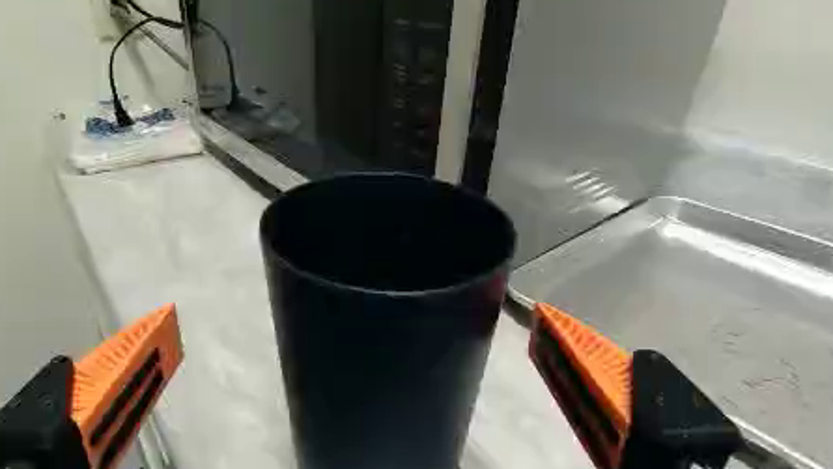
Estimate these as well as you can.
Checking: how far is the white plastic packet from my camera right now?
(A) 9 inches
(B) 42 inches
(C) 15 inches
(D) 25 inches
(D)
